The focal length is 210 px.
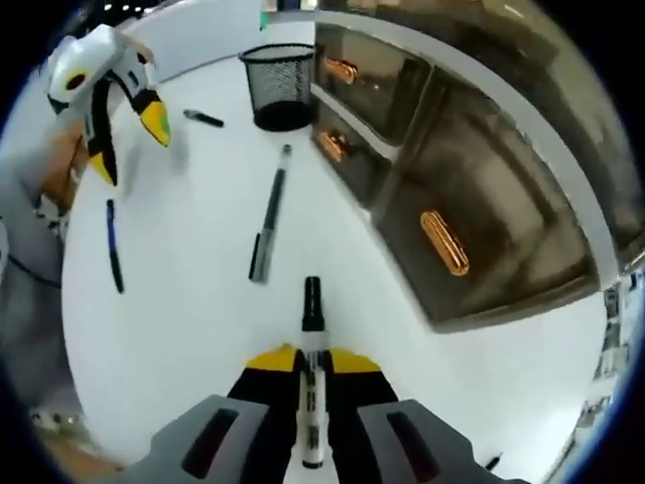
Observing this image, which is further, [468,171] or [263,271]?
[263,271]

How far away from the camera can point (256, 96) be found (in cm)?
18.8

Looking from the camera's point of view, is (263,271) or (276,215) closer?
(263,271)

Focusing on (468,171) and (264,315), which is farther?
(264,315)

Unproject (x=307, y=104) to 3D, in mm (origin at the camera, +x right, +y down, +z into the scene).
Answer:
(-9, -166, 204)

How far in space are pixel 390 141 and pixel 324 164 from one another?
4.23 inches

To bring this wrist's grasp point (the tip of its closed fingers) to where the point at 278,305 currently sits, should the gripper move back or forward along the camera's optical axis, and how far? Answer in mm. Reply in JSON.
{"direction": "forward", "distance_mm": 23}

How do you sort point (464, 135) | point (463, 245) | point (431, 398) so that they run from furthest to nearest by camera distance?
point (431, 398) → point (463, 245) → point (464, 135)

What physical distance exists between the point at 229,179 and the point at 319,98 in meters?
0.116

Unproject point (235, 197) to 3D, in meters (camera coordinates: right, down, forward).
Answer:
(-0.075, -0.049, 0.185)

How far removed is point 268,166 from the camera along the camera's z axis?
0.201 metres

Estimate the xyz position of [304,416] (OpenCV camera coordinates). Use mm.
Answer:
(-7, 110, 109)

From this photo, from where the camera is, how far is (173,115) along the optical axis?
0.828 ft

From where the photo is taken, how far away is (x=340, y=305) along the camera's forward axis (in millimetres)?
153

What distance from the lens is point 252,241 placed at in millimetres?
169

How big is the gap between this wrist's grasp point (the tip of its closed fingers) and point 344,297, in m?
0.035

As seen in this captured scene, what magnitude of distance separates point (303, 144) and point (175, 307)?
0.674 ft

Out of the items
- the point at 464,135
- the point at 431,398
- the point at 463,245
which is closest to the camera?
the point at 464,135

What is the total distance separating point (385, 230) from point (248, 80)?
0.215 metres

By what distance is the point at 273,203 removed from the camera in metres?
0.176

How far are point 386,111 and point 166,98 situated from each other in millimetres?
486

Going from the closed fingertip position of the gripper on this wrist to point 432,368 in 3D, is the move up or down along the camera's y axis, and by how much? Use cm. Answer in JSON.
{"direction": "down", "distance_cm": 4.0}

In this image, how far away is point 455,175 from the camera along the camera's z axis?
77mm

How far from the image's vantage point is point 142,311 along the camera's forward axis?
138 mm

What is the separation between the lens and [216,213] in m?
0.178

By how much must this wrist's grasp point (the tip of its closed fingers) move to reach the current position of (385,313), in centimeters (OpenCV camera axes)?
(4.1, -0.8, 2.4)

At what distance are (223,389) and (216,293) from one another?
0.246 feet
